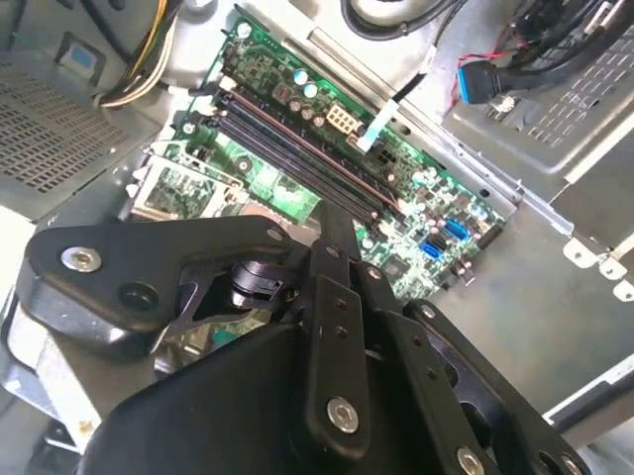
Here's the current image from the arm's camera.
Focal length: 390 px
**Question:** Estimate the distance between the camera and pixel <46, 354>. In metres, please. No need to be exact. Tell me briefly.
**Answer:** Maybe 0.07 m.

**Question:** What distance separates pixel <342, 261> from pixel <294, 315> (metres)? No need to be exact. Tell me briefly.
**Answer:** Approximately 0.03 m.

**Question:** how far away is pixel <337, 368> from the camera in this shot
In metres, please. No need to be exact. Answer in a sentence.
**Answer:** The depth is 0.07 m.

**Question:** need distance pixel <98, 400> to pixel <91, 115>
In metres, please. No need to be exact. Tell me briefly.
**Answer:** 0.21 m or so.

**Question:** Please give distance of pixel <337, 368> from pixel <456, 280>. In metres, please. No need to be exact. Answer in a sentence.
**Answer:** That's roughly 0.27 m.

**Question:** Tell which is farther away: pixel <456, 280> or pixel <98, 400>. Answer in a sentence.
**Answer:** Pixel <456, 280> is more distant.

